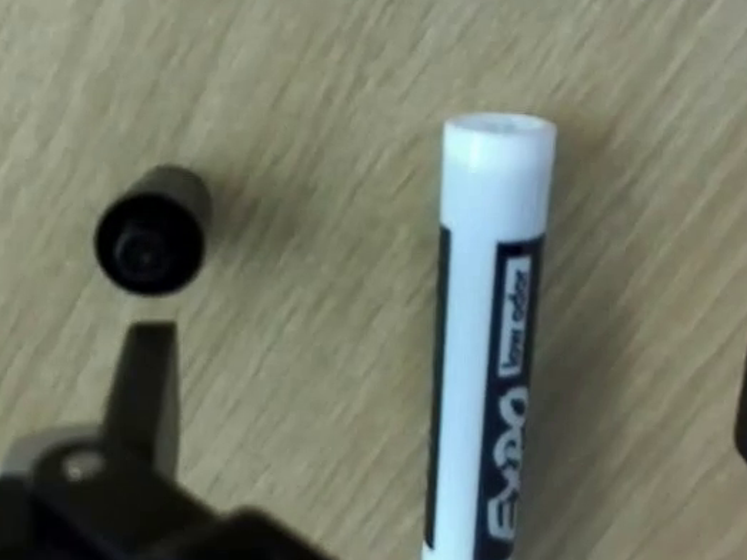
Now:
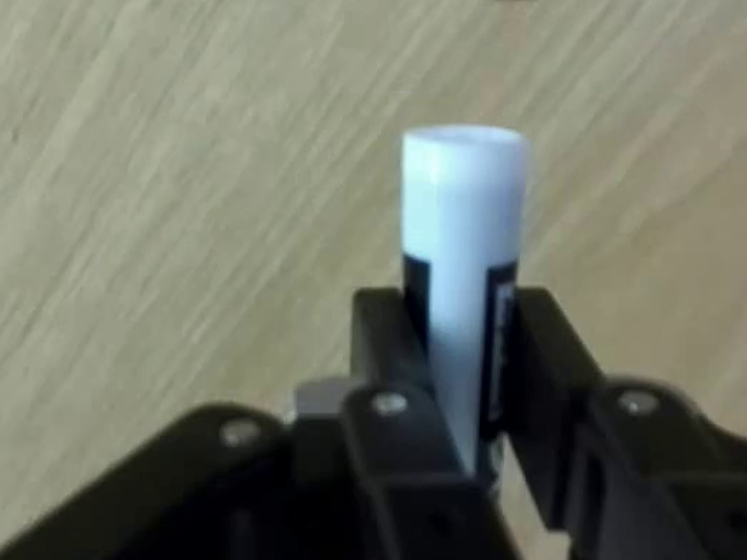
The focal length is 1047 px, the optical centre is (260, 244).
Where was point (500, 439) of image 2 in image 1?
on the gripper
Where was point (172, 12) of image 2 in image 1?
hidden
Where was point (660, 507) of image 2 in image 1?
on the gripper
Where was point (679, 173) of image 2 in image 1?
out of view
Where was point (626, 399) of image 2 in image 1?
on the gripper
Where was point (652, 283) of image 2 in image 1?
out of view
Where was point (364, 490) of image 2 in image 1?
on the gripper
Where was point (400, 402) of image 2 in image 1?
on the gripper
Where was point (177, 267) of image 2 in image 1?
out of view
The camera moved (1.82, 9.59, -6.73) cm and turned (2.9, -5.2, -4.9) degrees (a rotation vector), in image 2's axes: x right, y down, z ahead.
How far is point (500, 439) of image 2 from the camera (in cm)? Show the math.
In image 1: it moves with the camera, so can't triangulate
Depth by eye ~ 16.2 cm
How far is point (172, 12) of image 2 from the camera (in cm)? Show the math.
In image 1: hidden, so can't triangulate
Depth by eye ~ 27.8 cm
